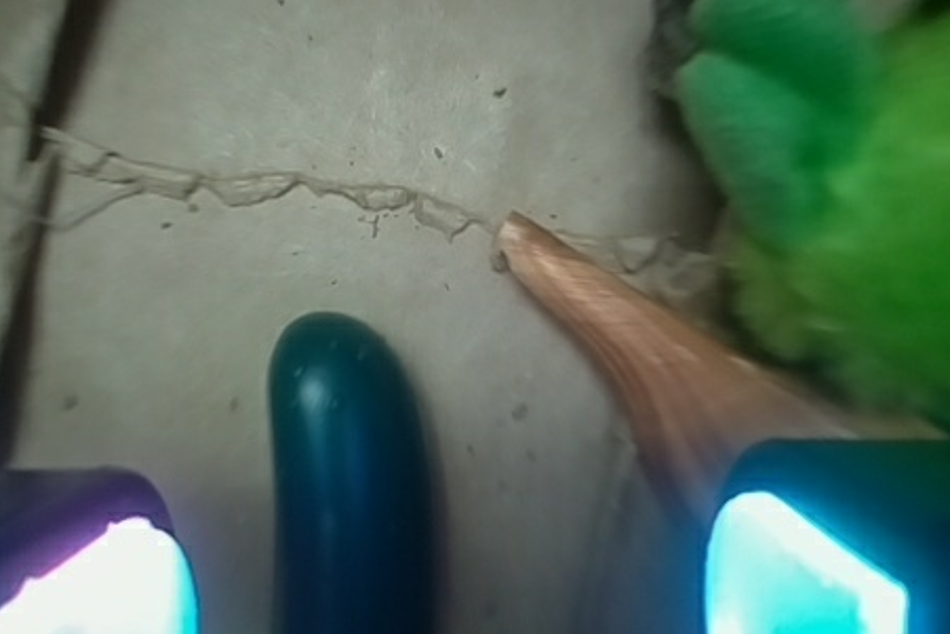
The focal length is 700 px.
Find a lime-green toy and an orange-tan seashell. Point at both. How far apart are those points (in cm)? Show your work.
Lime-green toy: pixel (915, 175), depth ≈ 6.8 cm
Orange-tan seashell: pixel (700, 401), depth ≈ 9.5 cm
Gap across the image ≈ 3.0 cm
Depth gap = 9.5 - 6.8 = 2.7 cm
Distance = sqrt(gap across the image^2 + depth gap^2) = sqrt(3.0^2 + 2.7^2) = 4.0 cm
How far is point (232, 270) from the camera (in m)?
0.115
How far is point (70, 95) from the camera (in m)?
0.116
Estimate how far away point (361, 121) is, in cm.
11.5
